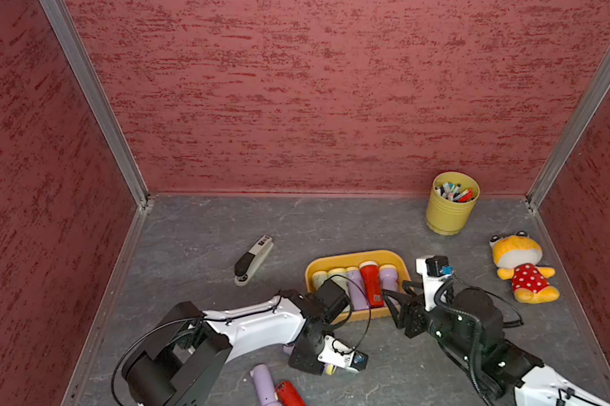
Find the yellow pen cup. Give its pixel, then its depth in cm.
(451, 204), 103.2 cm
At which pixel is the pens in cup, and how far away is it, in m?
(454, 193), 1.102 m
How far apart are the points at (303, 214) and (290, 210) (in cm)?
4.1
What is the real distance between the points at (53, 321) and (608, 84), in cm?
134.5
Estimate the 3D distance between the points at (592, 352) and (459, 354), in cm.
53.4
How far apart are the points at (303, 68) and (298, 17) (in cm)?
11.1
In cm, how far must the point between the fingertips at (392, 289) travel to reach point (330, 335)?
15.8
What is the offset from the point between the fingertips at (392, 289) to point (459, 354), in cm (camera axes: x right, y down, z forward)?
8.1, 8.4, -14.9
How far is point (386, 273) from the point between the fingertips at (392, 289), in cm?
21.1
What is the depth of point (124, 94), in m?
1.011
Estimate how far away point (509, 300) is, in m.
1.010
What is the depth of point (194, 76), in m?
0.967
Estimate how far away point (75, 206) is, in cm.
94.4
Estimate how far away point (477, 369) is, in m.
0.612
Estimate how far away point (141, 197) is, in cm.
124.9
